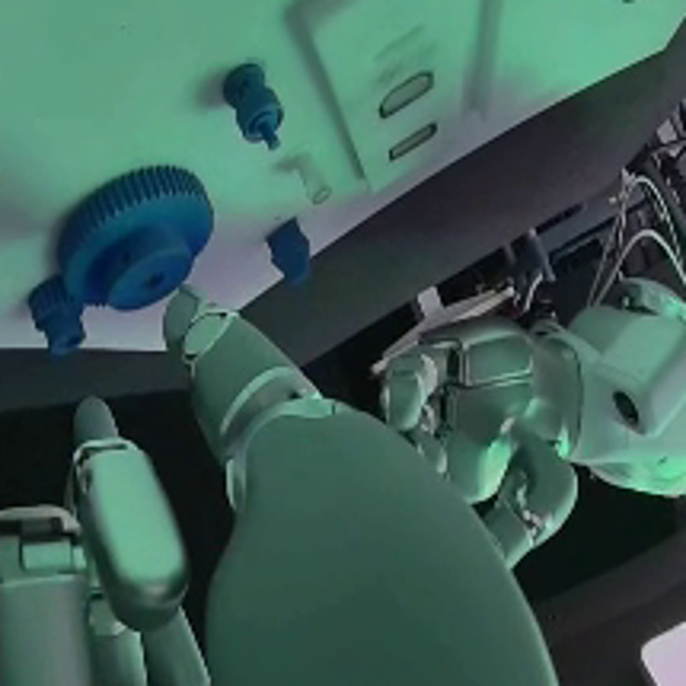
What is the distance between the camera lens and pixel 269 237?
224mm

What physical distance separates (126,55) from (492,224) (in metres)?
0.44

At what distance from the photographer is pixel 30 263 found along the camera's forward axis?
4.89 inches

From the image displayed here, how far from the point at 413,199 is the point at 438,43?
5.94 inches

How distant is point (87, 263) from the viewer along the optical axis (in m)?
0.13

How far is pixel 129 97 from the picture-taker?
10.1 centimetres

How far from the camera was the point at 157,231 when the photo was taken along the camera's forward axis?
0.14m

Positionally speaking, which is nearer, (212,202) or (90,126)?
(90,126)

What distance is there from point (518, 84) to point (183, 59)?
0.542 feet

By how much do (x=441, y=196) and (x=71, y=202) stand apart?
0.839 ft

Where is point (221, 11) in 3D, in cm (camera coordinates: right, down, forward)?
(-2.6, -6.9, 9.8)

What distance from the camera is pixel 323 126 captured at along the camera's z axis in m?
0.17

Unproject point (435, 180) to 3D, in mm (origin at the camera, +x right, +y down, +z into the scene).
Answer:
(62, -85, 282)

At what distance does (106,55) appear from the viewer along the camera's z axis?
0.09 m

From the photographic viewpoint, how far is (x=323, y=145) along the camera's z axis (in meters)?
0.18

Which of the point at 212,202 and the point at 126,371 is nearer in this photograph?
the point at 212,202

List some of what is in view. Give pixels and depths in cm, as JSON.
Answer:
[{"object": "gear", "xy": [135, 237], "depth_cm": 13.2}]
